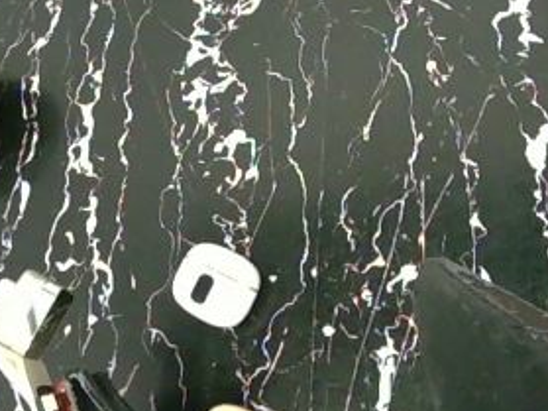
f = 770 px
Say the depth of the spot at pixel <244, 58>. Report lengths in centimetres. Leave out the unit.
54.1
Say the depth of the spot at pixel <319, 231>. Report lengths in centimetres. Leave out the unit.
47.4
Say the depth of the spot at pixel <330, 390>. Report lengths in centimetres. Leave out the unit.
43.9
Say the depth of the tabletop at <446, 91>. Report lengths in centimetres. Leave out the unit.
47.1
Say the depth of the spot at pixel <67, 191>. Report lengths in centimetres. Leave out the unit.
56.6
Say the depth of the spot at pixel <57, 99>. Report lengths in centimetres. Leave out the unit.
60.2
